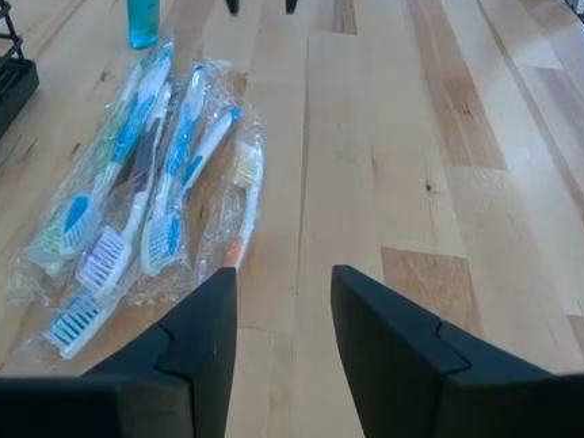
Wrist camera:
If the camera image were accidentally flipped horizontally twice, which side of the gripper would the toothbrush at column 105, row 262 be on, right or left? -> Left
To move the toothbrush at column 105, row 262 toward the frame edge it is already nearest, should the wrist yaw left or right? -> Right
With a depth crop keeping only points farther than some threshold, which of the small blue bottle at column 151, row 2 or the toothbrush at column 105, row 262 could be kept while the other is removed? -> The small blue bottle
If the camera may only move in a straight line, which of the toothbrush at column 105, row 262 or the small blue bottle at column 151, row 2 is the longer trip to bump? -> The small blue bottle
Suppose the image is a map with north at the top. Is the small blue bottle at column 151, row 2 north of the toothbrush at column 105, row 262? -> Yes
